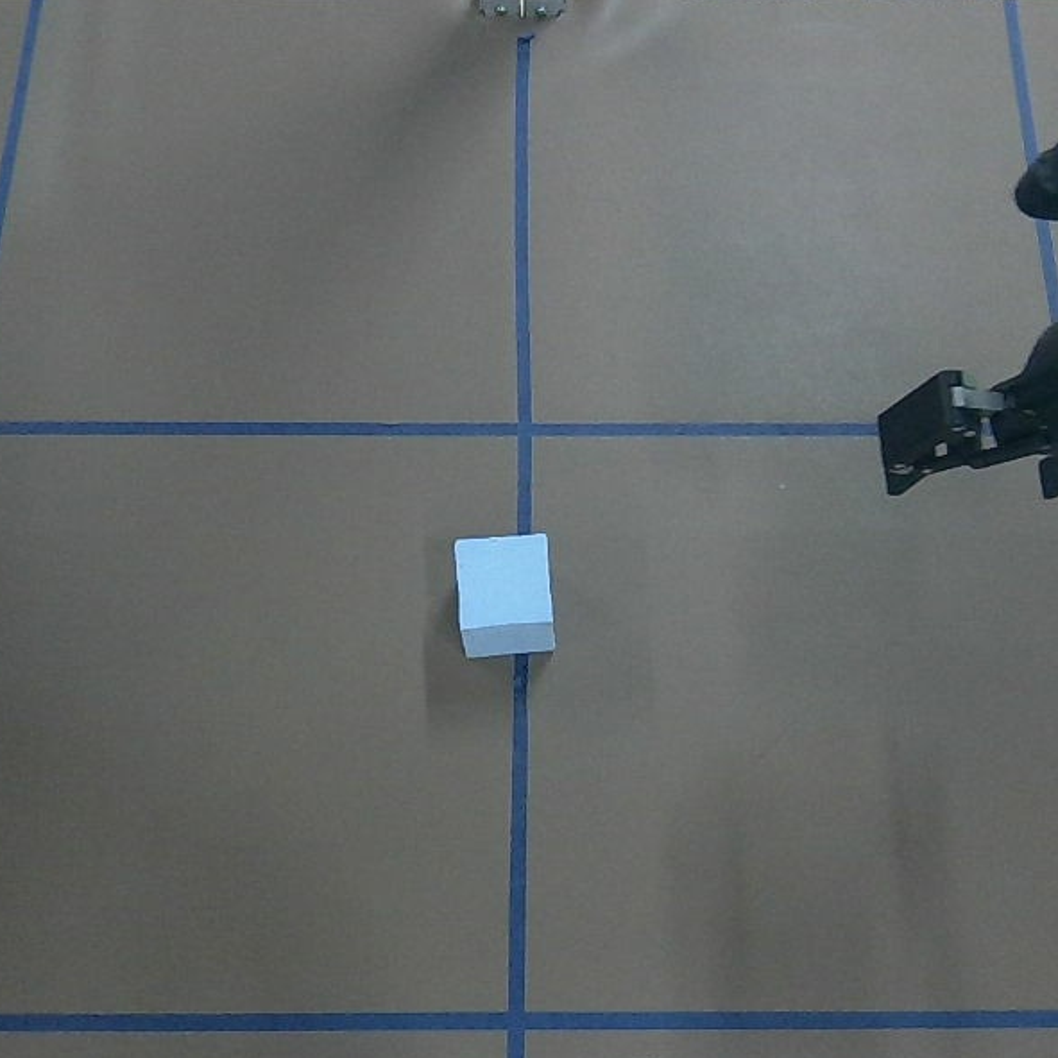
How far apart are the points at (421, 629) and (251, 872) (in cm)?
19.1
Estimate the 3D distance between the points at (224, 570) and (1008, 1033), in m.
0.585
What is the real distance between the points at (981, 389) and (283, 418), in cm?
50.9
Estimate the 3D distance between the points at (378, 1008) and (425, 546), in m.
0.302
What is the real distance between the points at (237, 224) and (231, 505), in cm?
23.4
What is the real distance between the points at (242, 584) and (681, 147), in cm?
48.3
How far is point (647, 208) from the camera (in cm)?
97.4
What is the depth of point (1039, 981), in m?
0.767
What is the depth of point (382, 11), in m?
1.030
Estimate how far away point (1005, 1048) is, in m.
0.757
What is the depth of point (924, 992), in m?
0.766
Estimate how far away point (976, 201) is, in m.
0.978
